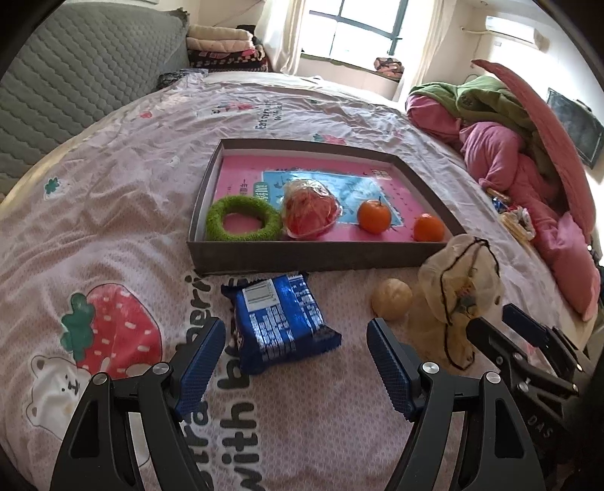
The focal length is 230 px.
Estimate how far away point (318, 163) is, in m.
0.343
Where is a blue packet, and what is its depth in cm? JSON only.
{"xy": [281, 321], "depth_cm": 14.0}
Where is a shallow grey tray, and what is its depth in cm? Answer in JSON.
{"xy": [211, 173], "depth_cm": 25.6}
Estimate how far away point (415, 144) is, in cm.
53.1
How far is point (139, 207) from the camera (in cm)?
21.5
